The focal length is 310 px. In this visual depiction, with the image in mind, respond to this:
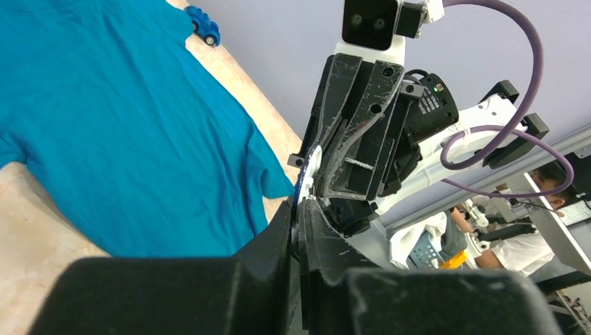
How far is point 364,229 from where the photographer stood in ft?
1.845

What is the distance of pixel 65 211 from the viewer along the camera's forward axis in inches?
12.49

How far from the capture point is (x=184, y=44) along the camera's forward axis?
0.640m

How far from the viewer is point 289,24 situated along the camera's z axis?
774 millimetres

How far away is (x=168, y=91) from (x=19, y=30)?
19.7 centimetres

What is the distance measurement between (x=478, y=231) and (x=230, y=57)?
4.353ft

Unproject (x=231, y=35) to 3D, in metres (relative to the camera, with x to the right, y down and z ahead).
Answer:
(-0.169, -0.346, 0.825)

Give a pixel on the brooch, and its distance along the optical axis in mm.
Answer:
(306, 182), 158 mm

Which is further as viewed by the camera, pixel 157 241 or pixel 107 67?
pixel 107 67

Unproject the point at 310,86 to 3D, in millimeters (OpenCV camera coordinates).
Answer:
(40, -214, 825)

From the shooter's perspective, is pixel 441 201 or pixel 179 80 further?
pixel 441 201

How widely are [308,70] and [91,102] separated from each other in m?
0.526

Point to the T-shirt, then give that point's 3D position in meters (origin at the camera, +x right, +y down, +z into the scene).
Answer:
[96, 115], at (-0.259, -0.068, 0.408)

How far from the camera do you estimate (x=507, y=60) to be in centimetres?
67.8

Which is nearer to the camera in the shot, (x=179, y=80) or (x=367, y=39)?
(x=367, y=39)

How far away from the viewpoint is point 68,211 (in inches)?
12.56

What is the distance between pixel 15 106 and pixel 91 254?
181mm

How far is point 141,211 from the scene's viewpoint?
388 millimetres

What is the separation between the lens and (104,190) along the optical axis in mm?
367
